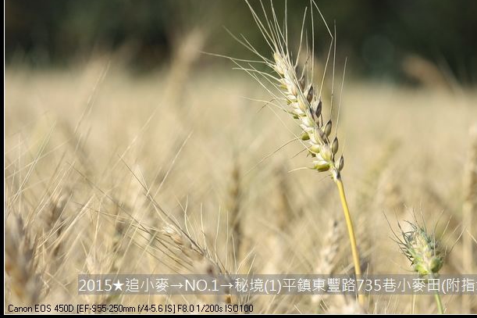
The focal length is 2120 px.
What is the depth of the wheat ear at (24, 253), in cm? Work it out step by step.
Edge pixels: (9, 215), (28, 304)
Real size ≈ 4.5 cm
Size in the image = sqrt((28 - 9)^2 + (304 - 215)^2) = 91 px
Distance = focal length * real size / size in the image = 2120 * 4.5 / 91 = 104.8 cm
